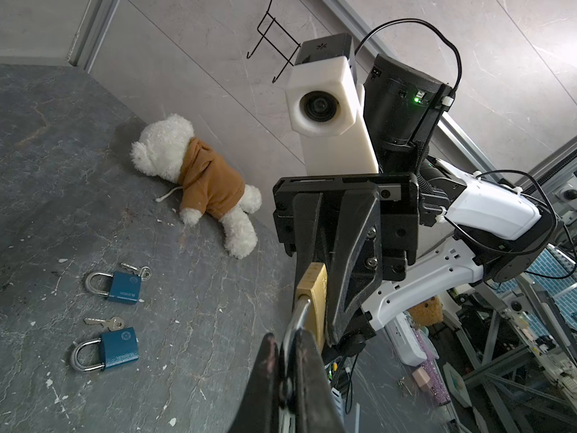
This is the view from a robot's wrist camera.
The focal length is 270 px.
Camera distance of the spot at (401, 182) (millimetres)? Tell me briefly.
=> In camera coordinates, the spot at (401, 182) has a depth of 179 millimetres.
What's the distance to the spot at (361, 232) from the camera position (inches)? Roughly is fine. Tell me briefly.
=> The camera sees the spot at (361, 232) at a depth of 6 inches.
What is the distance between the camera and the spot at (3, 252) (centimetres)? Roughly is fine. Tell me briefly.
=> The range from the camera to the spot at (3, 252) is 31 centimetres.
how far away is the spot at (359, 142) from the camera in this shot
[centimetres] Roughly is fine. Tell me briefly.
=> In camera coordinates, the spot at (359, 142) has a depth of 17 centimetres.
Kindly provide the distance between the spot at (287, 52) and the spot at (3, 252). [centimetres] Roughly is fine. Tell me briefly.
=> Going straight from the spot at (287, 52) to the spot at (3, 252) covers 59 centimetres.
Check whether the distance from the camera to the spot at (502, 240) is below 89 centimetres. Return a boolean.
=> true
